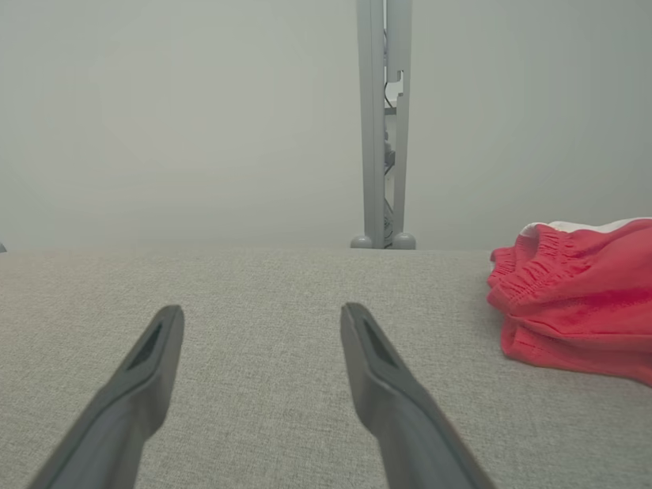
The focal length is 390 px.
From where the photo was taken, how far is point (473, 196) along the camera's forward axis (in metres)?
0.66

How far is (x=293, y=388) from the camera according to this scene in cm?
24.2

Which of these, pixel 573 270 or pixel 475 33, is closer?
pixel 573 270

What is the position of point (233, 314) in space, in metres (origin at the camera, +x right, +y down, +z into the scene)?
(-0.076, 0.058, 0.315)

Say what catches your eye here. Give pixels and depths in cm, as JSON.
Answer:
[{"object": "shorts", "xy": [621, 297], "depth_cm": 24.9}]

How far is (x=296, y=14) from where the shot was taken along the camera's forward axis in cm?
55.5

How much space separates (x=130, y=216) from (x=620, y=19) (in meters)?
0.83

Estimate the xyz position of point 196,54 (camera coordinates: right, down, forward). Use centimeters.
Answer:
(-20.4, -30.3, 59.6)

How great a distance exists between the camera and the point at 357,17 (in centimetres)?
55.2

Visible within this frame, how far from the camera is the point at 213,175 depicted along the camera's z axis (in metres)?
0.70

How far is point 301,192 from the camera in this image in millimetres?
689

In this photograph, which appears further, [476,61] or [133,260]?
[476,61]

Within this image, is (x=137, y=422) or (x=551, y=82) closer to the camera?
(x=137, y=422)

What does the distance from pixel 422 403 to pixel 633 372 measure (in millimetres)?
226

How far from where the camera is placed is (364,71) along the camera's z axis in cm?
58.6

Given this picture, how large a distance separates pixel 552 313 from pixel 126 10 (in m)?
0.69

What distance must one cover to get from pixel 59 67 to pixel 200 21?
0.30 meters

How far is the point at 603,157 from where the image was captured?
0.60 meters
